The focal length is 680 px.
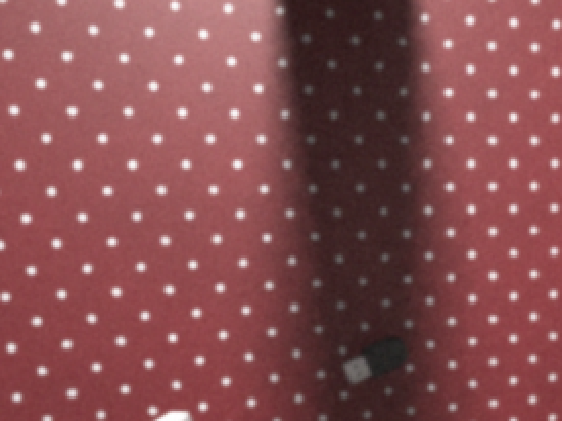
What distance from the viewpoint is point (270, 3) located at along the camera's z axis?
0.372m

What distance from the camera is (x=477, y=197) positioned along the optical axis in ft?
1.233

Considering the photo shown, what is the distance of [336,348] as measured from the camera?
0.371 meters

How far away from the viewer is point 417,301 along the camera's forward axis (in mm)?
373

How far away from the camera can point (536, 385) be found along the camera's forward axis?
0.376 metres

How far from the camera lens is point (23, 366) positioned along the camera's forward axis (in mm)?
364

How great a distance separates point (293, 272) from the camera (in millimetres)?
370

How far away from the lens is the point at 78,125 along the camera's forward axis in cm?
36.7
